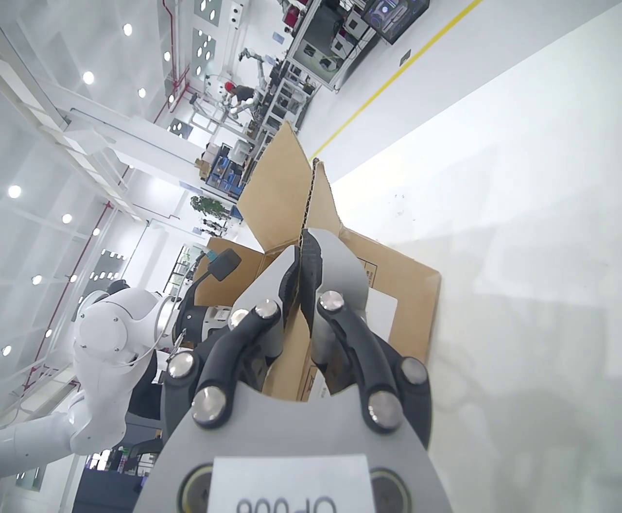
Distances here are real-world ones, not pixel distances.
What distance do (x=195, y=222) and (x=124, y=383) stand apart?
269.21 inches

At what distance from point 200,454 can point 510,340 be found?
0.27m

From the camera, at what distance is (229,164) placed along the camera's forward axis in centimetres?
488.8

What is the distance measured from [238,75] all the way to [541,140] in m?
7.04

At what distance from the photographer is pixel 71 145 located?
392.9 cm

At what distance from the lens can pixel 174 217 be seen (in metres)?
6.46

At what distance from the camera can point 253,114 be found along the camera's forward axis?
471.3 centimetres

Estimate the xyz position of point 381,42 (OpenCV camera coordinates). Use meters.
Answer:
(0.905, -2.346, 2.525)

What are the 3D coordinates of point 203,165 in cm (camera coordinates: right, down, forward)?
(-203.2, -168.1, 474.0)

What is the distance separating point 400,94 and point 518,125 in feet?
6.36

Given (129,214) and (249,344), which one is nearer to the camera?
(249,344)

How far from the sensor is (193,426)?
0.05 metres

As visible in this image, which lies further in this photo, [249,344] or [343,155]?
[343,155]

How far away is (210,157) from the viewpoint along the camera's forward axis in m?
4.78

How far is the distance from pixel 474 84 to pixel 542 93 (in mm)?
1291

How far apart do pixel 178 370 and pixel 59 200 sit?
6847mm

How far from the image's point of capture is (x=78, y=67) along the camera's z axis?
3.52 meters

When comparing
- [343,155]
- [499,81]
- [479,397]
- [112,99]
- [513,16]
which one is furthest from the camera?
[112,99]

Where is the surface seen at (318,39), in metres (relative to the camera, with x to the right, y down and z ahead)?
(0.204, -2.784, 2.970)

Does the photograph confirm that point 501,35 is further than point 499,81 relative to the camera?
Yes

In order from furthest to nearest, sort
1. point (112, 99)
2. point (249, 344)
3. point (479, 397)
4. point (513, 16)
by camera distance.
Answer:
point (112, 99)
point (513, 16)
point (479, 397)
point (249, 344)

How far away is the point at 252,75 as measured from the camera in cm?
534.9

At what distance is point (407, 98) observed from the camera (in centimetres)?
167.8
